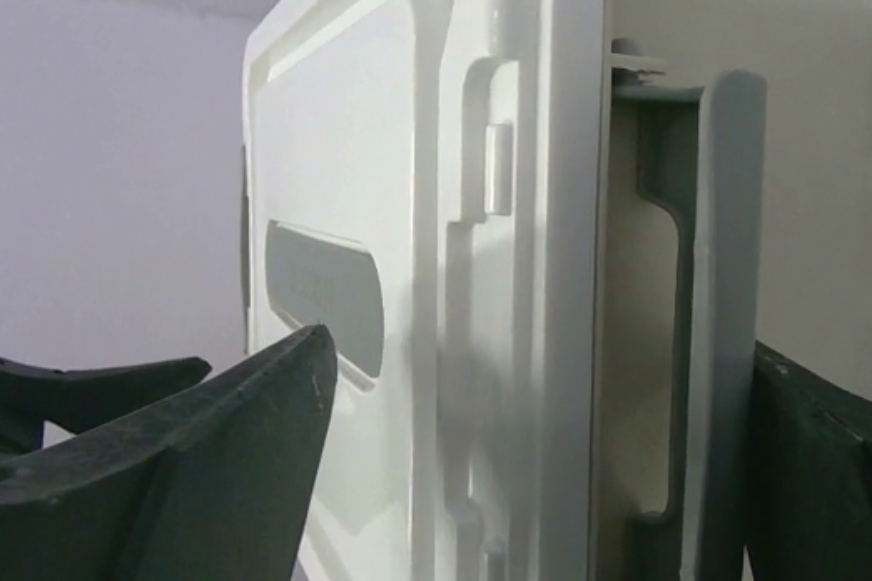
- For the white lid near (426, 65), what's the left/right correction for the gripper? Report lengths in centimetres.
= left 1.9
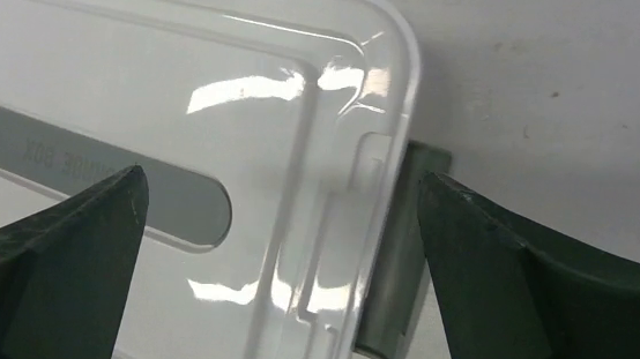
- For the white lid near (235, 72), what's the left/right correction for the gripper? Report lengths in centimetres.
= left 2.1
